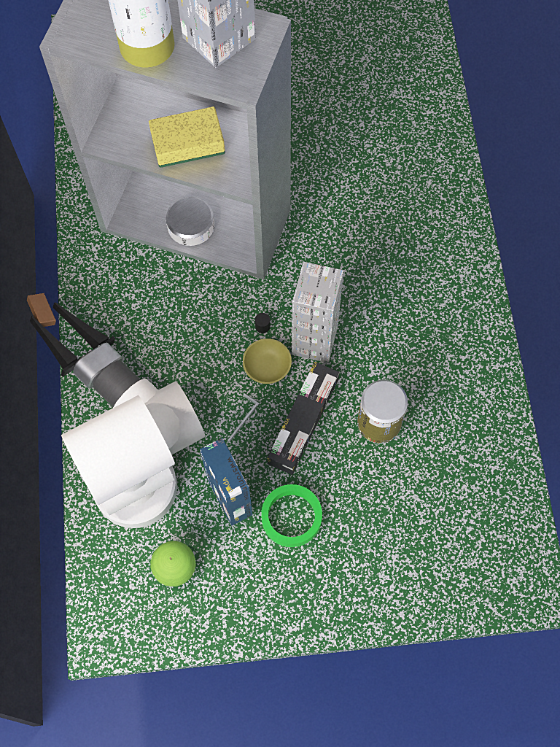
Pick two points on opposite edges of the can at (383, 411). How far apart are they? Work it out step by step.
Physical size: about 6.9 cm
Edges: (360, 406), (403, 416)
Size in pixels = sqrt((403 - 360)^2 + (416 - 406)^2) = 44 px
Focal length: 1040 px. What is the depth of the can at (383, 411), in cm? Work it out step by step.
Depth = focal length * physical size / size in pixels = 1040 * 6.9 / 44 = 163.1 cm
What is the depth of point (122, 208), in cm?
190.6
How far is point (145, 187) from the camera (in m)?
1.922
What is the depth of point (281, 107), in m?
1.560
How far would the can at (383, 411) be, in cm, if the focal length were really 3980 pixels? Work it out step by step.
Depth = focal length * physical size / size in pixels = 3980 * 6.9 / 44 = 624.1 cm
